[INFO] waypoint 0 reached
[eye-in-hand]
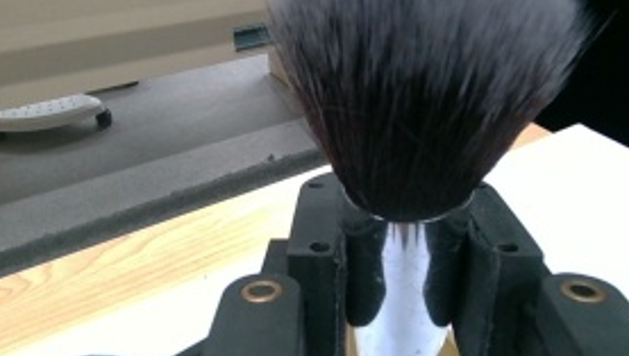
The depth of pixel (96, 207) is 140.6 centimetres.
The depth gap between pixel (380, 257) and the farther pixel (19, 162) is 152.0 centimetres.
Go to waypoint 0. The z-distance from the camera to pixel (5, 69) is 116.2 centimetres.
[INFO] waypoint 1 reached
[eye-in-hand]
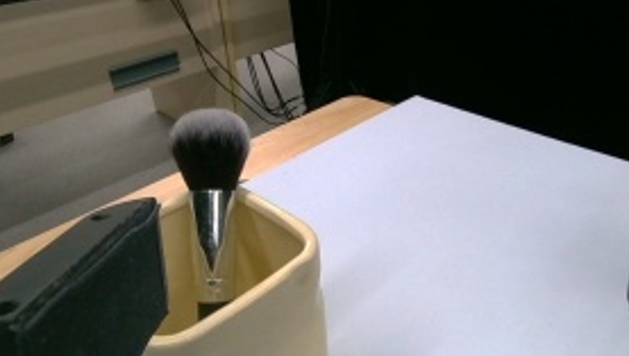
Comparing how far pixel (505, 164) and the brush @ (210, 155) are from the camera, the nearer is the brush @ (210, 155).
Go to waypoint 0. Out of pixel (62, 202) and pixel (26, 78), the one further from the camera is pixel (62, 202).
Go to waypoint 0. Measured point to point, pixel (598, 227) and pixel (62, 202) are 141.5 centimetres apart.
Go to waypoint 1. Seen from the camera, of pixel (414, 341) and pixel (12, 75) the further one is pixel (12, 75).
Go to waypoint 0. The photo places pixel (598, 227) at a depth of 35.9 centimetres.
